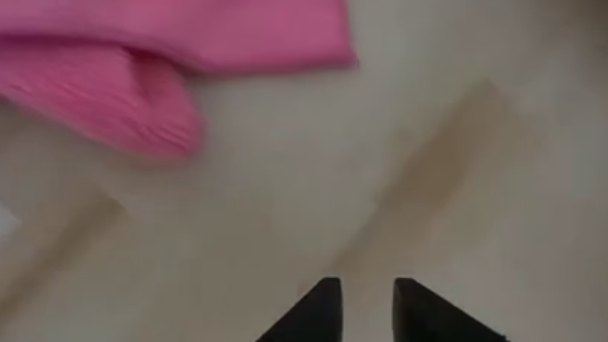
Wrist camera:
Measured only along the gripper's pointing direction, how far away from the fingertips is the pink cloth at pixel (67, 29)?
Roughly 46 millimetres.
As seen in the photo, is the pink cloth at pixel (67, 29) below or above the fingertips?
The pink cloth at pixel (67, 29) appears above the fingertips in the photo.
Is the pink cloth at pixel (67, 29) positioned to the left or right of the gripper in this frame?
Confirmed: left.
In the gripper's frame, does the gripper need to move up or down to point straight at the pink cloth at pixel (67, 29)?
The gripper should go up.
